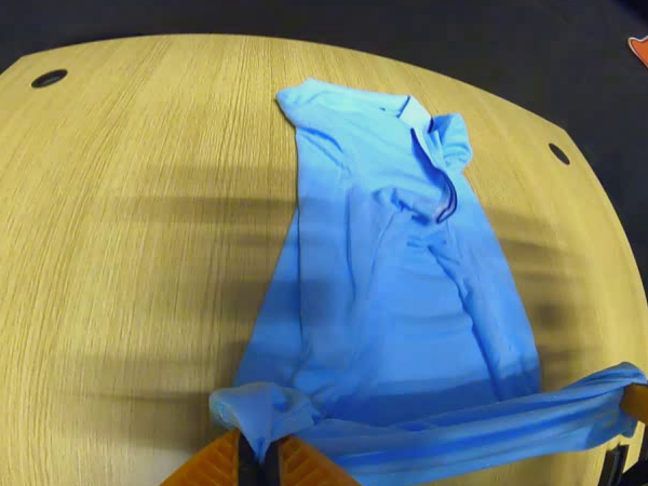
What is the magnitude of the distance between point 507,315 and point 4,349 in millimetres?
424

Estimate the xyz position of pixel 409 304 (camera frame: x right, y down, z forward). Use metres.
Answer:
(0.070, 0.053, 0.268)

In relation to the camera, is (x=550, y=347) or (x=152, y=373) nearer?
(x=152, y=373)

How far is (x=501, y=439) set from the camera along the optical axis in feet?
0.646

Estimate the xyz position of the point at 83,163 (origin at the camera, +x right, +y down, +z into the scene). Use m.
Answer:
(-0.235, -0.105, 0.283)

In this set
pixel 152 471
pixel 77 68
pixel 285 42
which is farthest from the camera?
pixel 285 42

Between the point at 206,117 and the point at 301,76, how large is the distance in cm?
17.7

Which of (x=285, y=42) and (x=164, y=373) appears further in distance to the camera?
(x=285, y=42)

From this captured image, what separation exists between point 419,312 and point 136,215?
252 millimetres

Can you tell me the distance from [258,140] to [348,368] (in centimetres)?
27.2

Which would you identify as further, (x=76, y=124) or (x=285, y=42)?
(x=285, y=42)

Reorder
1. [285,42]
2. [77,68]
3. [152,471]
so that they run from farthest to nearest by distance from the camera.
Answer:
1. [285,42]
2. [77,68]
3. [152,471]

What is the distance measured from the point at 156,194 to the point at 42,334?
0.546 ft

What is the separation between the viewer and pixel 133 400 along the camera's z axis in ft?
0.583

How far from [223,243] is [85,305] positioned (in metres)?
0.121

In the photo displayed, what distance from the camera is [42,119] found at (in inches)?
12.09

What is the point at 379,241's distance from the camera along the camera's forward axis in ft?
0.933

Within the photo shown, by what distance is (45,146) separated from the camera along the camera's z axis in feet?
0.937

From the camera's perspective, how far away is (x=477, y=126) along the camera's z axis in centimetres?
51.3

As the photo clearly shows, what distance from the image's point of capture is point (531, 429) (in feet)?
0.669

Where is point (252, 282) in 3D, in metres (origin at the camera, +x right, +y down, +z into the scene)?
(-0.053, 0.033, 0.252)

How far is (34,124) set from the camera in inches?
11.77

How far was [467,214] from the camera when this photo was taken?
1.135 ft
